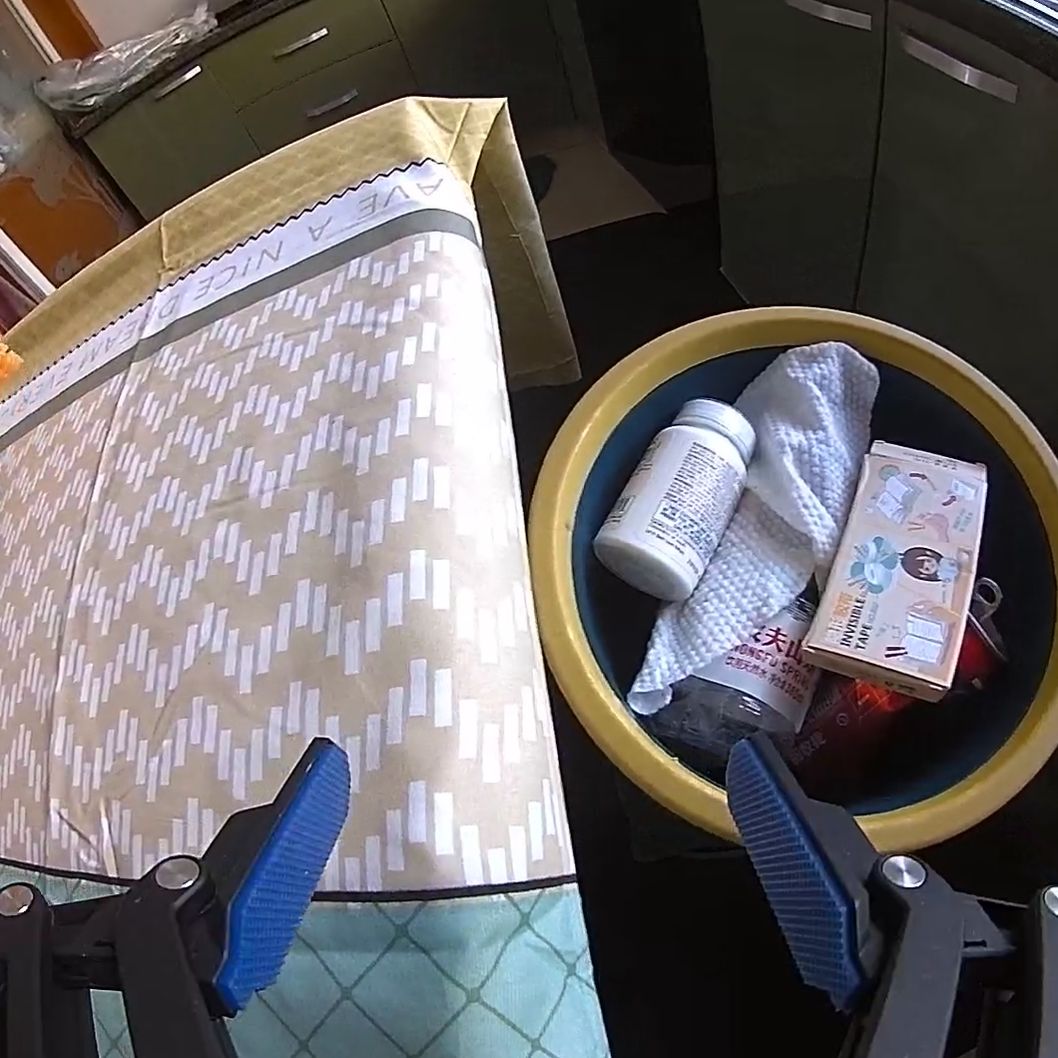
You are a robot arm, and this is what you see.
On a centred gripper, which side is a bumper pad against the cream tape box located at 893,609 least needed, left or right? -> Left.
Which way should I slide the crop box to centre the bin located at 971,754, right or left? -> Right.
